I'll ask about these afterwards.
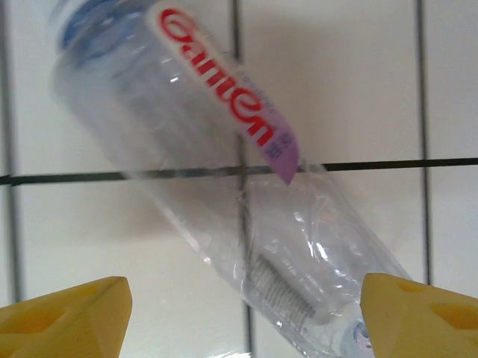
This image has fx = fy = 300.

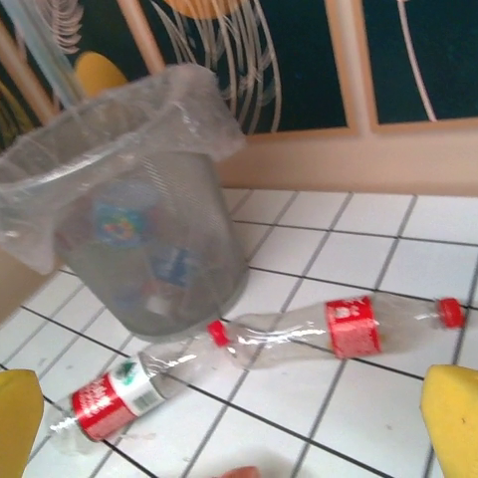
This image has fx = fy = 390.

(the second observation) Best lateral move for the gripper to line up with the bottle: right.
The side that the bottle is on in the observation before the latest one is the left.
